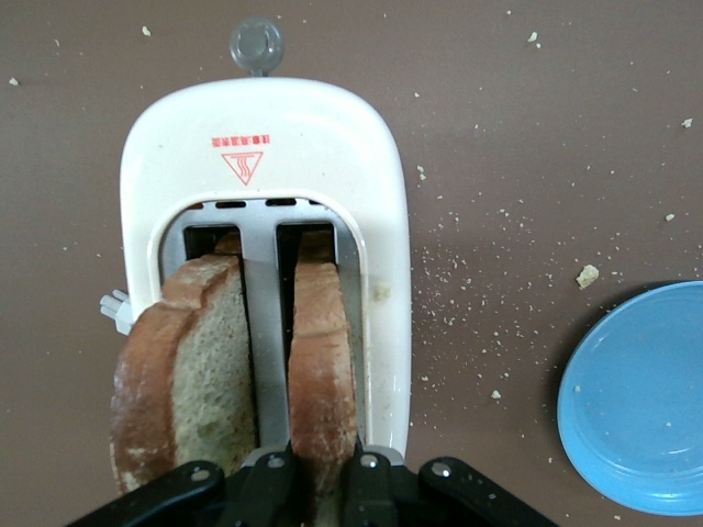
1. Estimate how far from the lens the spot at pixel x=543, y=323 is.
Approximately 347 mm.
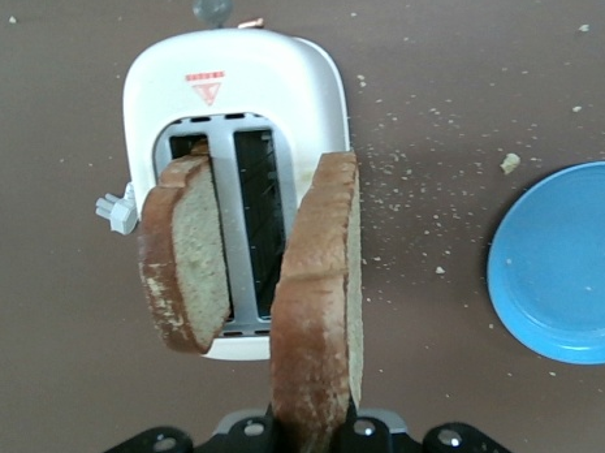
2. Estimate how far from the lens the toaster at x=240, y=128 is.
Approximately 316 mm.
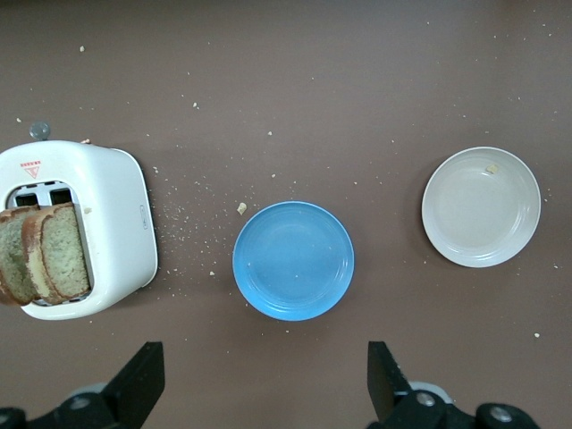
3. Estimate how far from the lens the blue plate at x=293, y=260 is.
Approximately 581 mm.
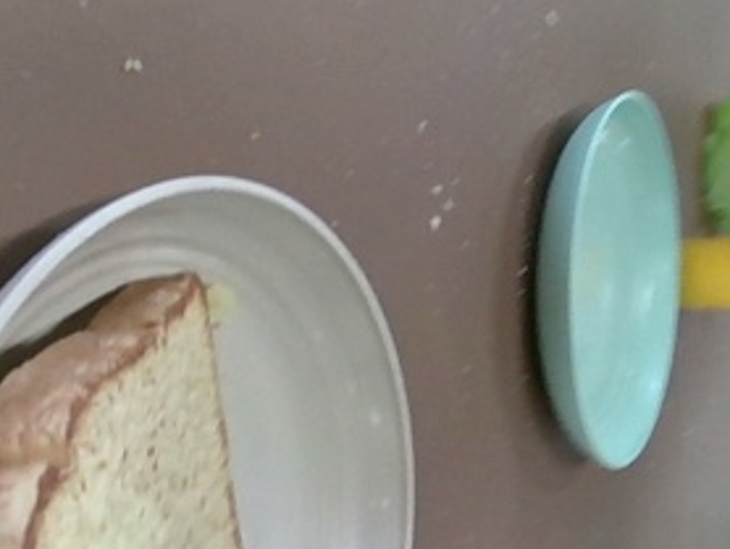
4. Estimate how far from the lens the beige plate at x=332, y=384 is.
Approximately 312 mm.
